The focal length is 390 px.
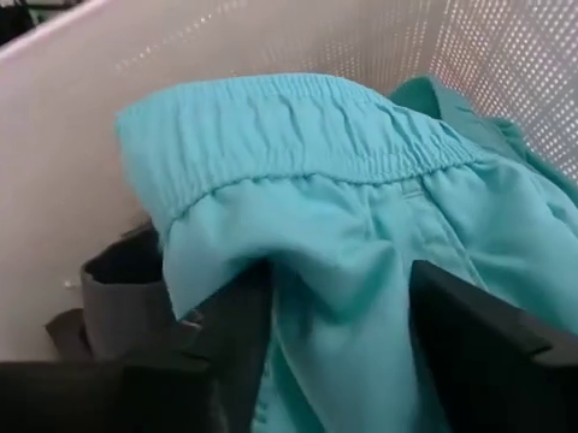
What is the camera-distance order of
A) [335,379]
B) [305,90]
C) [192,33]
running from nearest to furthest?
[335,379] < [305,90] < [192,33]

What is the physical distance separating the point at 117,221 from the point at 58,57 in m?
0.14

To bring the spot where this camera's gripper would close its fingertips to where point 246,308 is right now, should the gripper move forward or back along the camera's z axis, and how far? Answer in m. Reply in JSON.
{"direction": "back", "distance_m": 0.032}

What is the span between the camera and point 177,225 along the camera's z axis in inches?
3.84

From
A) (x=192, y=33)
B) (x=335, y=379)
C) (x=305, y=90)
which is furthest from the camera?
(x=192, y=33)

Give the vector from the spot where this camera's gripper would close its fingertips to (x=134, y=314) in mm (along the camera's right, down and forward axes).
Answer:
(-84, 24, 64)

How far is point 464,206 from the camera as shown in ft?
0.34

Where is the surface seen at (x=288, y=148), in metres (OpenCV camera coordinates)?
(0.000, -0.018, 0.105)

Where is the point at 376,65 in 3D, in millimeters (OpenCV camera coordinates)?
(56, -97, 246)

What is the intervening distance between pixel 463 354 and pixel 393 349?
1.5cm

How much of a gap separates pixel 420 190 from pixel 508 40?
13.1cm

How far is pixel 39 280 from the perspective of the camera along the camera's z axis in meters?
0.30

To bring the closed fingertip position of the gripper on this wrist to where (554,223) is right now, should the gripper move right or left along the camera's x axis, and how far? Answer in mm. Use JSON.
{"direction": "right", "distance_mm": 54}

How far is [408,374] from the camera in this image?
84 mm

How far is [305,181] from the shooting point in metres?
0.10

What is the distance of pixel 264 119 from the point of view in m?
0.11

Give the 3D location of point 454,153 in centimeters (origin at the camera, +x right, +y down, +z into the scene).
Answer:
(4.9, -1.9, 11.2)

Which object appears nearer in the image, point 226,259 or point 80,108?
point 226,259

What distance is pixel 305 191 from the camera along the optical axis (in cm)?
10.0

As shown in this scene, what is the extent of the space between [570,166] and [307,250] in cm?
16.7

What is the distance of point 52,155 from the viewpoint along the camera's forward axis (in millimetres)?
199

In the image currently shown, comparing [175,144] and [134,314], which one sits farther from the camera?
[134,314]

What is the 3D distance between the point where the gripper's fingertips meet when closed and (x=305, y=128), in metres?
0.04

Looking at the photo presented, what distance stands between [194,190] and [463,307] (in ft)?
0.22

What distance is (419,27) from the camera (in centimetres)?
22.5

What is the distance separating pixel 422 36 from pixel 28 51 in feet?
0.66

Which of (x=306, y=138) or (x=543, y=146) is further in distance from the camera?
(x=543, y=146)
